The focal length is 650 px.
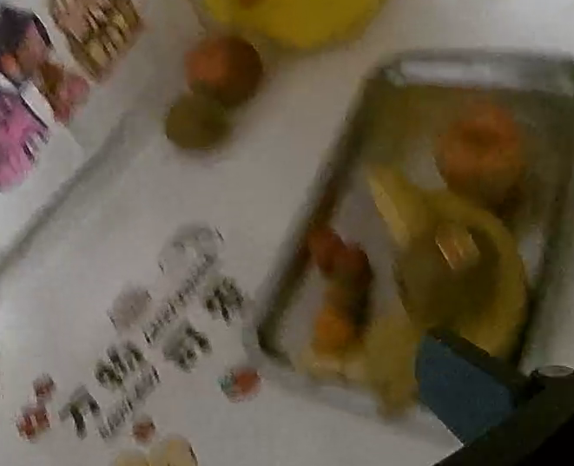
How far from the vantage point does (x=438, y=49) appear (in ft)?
1.85

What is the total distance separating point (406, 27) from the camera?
59.4 centimetres

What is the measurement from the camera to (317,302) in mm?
462

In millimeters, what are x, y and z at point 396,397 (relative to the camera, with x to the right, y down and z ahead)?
(67, 99, 383)

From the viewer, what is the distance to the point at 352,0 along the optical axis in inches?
21.30

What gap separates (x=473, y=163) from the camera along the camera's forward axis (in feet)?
1.39

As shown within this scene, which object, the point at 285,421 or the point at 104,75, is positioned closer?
the point at 285,421

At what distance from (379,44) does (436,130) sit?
0.13 metres

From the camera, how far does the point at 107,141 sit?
0.60 meters

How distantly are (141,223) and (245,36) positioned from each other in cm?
24.1

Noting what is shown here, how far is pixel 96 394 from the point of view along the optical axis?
48.2 cm

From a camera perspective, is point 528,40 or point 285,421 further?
point 528,40

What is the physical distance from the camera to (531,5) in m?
0.55

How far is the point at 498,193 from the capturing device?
43.0cm

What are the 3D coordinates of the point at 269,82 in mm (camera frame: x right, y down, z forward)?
(-16, -145, 618)

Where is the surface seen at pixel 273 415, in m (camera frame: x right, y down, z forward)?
(-0.007, 0.122, 0.427)

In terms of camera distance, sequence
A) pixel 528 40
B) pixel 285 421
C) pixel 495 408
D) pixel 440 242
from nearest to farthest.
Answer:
pixel 495 408 → pixel 440 242 → pixel 285 421 → pixel 528 40

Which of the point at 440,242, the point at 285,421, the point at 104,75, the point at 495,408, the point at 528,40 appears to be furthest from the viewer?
the point at 104,75

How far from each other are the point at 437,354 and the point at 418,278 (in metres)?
0.24

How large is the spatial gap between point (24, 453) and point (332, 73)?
0.43 metres

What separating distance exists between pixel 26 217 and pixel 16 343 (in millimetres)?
116

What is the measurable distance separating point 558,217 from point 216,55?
0.34 m

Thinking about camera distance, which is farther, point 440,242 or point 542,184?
point 542,184
